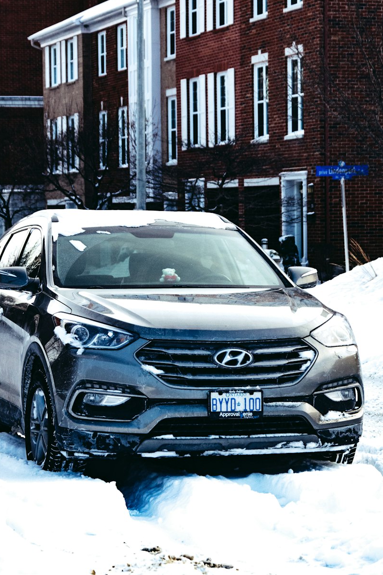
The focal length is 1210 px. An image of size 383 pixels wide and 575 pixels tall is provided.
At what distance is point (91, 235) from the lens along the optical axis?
8.13 m

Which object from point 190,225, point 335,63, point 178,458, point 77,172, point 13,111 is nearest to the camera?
point 178,458

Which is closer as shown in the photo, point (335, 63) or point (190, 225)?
point (190, 225)

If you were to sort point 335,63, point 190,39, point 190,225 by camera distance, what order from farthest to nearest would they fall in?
point 190,39 → point 335,63 → point 190,225

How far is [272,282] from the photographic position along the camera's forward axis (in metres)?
8.16

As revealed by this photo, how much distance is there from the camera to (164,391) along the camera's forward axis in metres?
6.62

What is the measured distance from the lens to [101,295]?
7302 millimetres

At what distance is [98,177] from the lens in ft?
133

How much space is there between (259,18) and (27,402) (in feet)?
91.7

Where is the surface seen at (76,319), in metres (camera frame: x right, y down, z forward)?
(-0.66, 0.18, 6.95)

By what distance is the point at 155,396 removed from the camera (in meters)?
6.62

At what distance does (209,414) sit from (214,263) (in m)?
1.76

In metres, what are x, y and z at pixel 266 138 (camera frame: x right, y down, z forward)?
(2.09, -4.16, 33.67)

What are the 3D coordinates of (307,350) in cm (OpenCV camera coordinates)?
(67, 36, 698)

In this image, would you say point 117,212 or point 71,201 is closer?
point 117,212

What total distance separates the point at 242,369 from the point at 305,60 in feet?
78.1

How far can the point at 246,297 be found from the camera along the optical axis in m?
7.51

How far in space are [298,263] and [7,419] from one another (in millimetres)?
23529

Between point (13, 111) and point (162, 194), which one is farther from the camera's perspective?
point (13, 111)

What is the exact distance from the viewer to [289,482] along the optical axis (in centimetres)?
664

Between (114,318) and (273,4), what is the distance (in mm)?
27554

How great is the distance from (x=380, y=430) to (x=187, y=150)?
25.9 m

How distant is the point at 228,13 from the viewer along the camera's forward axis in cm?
3575
